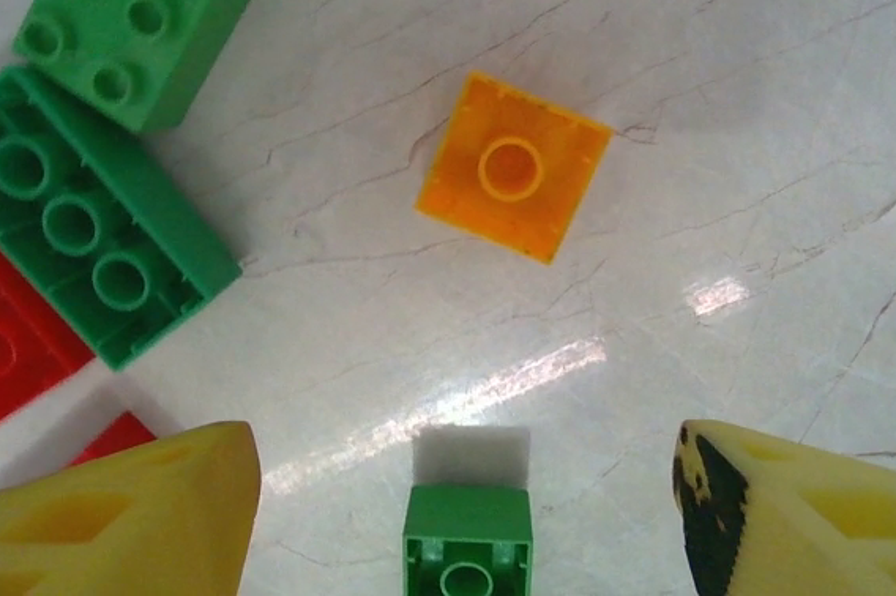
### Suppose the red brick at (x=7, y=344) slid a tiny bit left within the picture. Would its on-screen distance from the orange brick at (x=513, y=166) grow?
yes

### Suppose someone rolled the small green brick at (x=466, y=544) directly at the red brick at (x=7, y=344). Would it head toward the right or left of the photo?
left

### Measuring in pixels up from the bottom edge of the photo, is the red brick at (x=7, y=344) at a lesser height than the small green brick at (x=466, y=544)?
no

